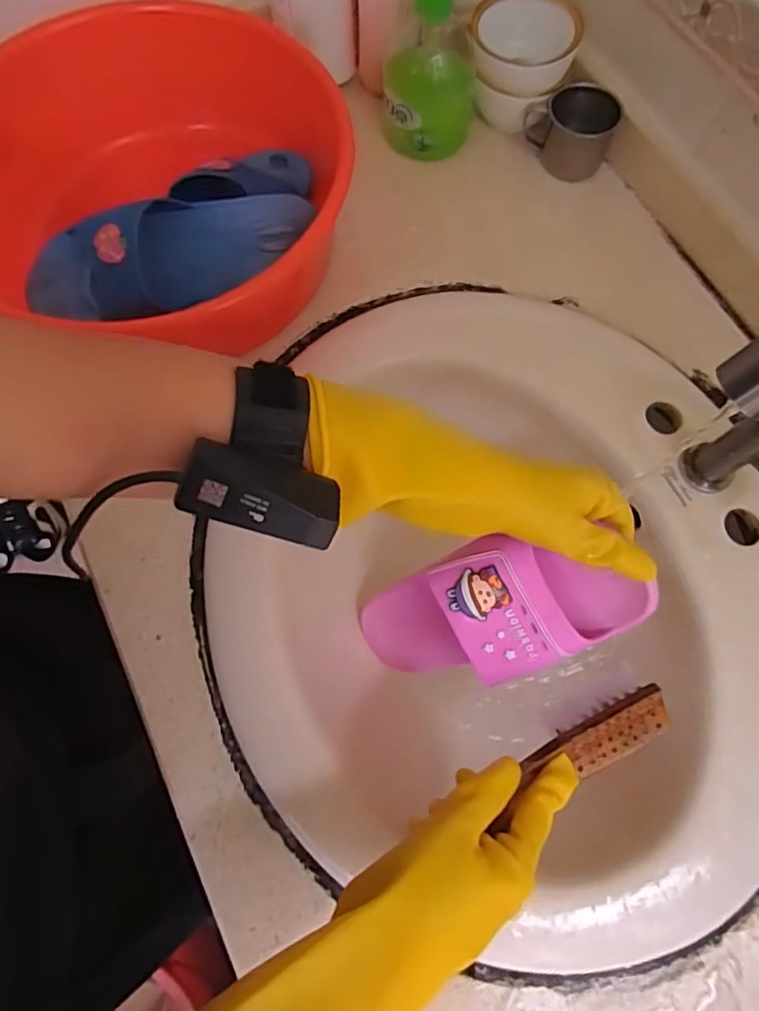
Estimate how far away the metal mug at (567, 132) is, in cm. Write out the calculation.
Opposite edges: (605, 89), (547, 171)
Real size ≈ 9.7 cm
Apparent size = √((605 - 547)² + (171 - 89)²) = 100 px
Focal length ≈ 580 px
Depth = focal length × real size / apparent size = 580 × 9.7 / 100 = 56.3 cm
